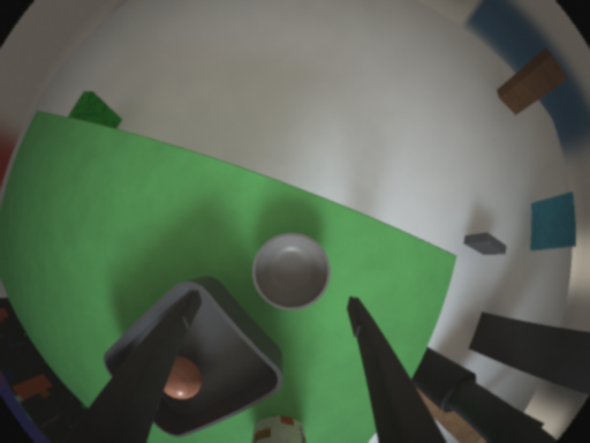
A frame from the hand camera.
How far does the arm still need to advance before the fingertips are even with the bowl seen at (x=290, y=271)? Roughly is fine.
122 millimeters
Before approaching the bin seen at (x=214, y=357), how far must I move horizontally and vertically to be lined up? Roughly is fine.
left 89 millimeters, down 165 millimeters
What is the fingertip distance to point (x=140, y=200)? Roughly is fine.
260 millimeters
how far r the fingers from the ball
Roughly is fine.
188 millimeters
